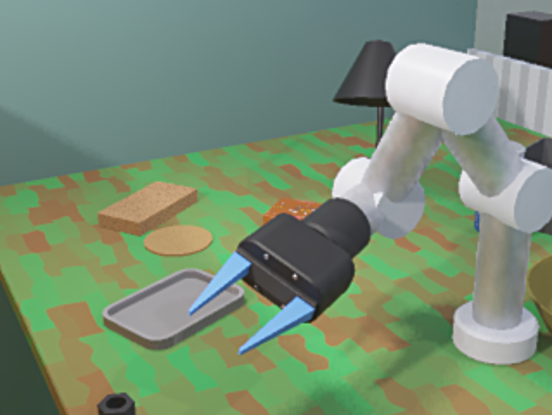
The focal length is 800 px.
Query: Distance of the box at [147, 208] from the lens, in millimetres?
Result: 1250 mm
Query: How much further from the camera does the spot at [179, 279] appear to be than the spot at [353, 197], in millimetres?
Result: 226 mm
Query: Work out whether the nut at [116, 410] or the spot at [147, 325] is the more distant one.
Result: The spot at [147, 325]
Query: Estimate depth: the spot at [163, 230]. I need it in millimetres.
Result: 1219 mm
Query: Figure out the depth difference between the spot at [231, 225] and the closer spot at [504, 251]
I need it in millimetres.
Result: 392 mm
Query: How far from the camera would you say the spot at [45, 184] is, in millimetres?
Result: 1419 mm
